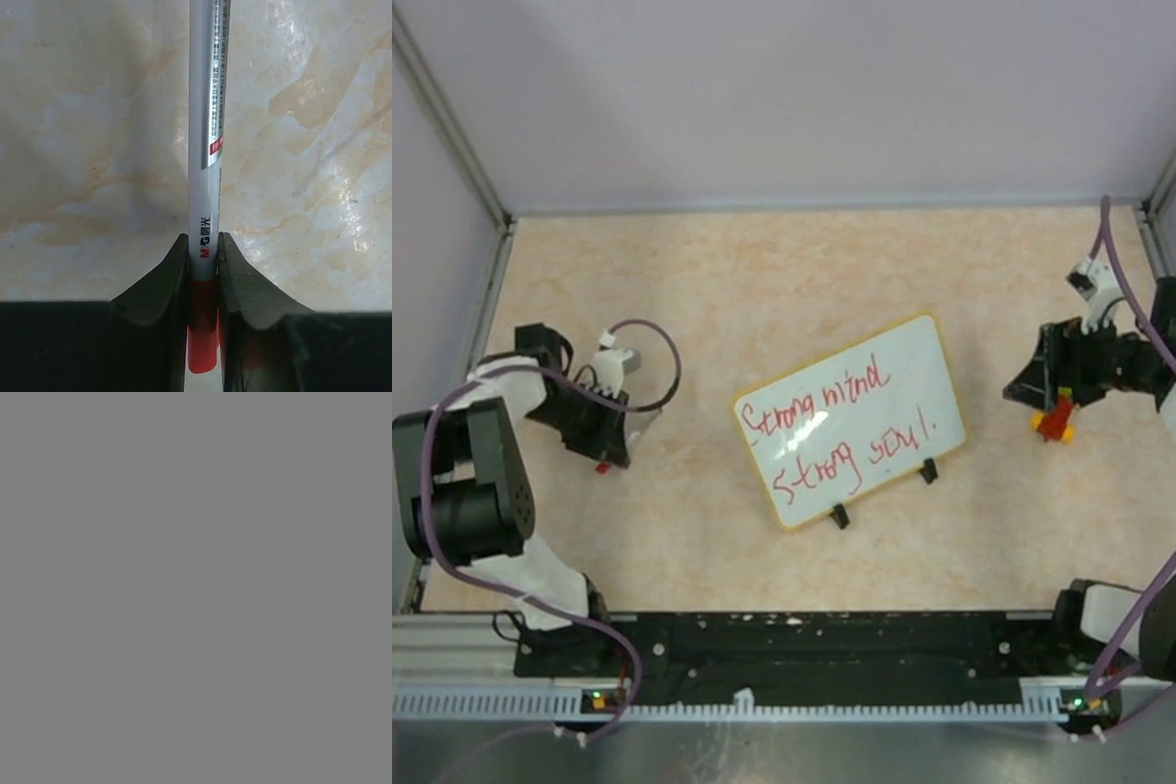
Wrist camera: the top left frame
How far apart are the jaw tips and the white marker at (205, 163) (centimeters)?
5.8 cm
